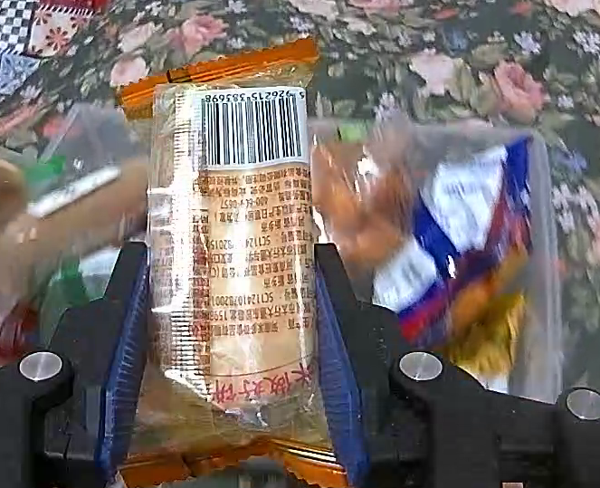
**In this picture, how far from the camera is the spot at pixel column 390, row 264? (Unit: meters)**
~0.210 m

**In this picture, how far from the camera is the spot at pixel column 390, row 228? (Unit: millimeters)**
~211 mm

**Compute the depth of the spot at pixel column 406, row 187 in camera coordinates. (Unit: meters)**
~0.215 m

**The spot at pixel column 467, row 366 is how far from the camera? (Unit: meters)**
~0.231 m

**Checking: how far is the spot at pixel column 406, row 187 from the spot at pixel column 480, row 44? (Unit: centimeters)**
~28.2 cm

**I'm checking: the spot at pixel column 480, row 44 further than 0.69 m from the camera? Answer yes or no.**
No

